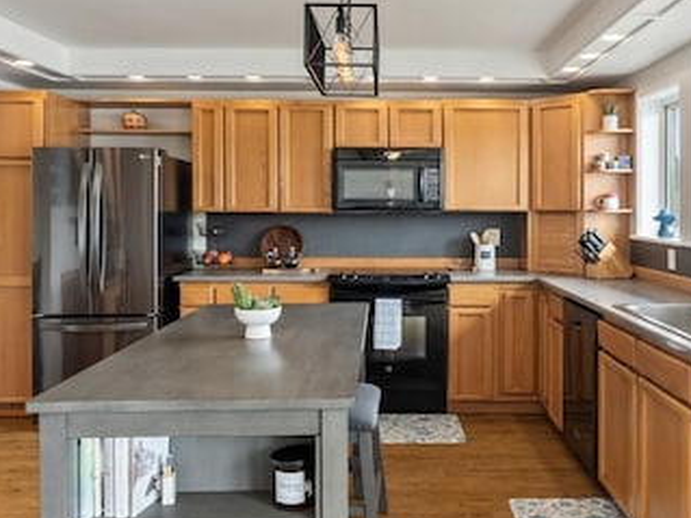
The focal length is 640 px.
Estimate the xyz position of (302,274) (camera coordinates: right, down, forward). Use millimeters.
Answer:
(-287, 91, 4688)

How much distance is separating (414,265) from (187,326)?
250 cm

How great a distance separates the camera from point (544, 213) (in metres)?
4.67

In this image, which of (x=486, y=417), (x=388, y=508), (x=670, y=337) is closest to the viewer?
(x=670, y=337)

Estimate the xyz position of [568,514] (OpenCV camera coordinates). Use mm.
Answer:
(1023, 1145, 2961)

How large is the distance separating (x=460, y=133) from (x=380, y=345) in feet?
5.37

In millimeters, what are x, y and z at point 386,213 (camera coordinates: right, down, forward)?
(326, -352, 4797)

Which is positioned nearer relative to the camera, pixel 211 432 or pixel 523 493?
pixel 211 432

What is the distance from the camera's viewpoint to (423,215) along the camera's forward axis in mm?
5007

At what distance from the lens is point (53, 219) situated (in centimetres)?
430

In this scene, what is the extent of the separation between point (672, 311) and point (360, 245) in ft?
8.53

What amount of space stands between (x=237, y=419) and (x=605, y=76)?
147 inches

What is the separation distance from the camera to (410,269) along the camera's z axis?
196 inches

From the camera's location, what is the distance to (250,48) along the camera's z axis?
4392mm

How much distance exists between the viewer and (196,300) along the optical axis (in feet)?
15.1

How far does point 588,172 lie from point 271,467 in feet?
10.5

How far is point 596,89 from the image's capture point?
14.4ft

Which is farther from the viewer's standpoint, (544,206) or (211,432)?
(544,206)

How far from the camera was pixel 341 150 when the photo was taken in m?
4.67

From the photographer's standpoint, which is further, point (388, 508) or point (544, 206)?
point (544, 206)

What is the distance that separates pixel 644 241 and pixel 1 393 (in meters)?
4.33

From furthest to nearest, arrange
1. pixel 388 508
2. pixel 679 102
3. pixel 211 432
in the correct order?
pixel 679 102
pixel 388 508
pixel 211 432

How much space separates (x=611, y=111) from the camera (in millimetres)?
4179
